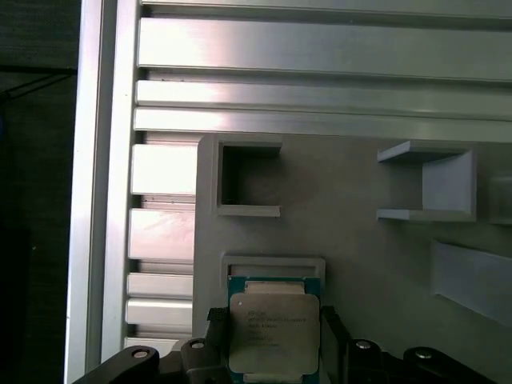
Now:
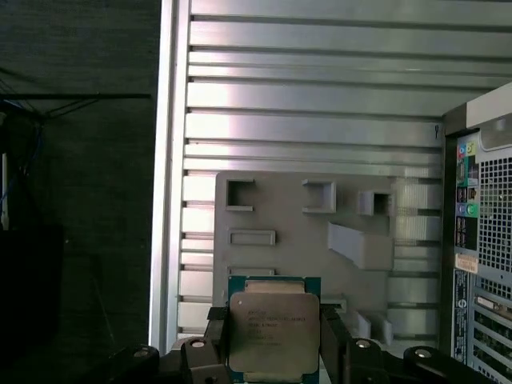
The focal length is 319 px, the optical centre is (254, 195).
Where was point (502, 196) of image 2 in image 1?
out of view
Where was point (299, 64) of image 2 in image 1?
out of view
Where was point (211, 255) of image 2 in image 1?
[189, 306]
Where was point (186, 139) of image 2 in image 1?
[139, 71]
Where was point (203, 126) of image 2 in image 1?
[173, 43]
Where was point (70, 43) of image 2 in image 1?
[38, 11]
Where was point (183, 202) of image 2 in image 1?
[133, 197]
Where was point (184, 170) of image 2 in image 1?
[135, 133]
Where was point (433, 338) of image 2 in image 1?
out of view
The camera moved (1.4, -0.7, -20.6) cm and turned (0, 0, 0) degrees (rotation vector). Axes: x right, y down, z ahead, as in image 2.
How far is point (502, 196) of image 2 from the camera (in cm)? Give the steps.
In image 1: out of view, so can't triangulate
Estimated depth ≈ 31.2 cm
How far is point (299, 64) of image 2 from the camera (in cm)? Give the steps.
In image 1: out of view, so can't triangulate
Estimated depth ≈ 40.4 cm
